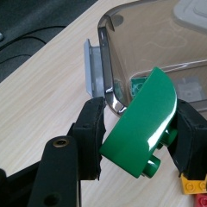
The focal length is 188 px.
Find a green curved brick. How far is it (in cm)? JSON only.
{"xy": [143, 123], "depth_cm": 8.8}
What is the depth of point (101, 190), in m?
0.264
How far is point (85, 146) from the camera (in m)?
0.076
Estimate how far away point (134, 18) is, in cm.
25.2
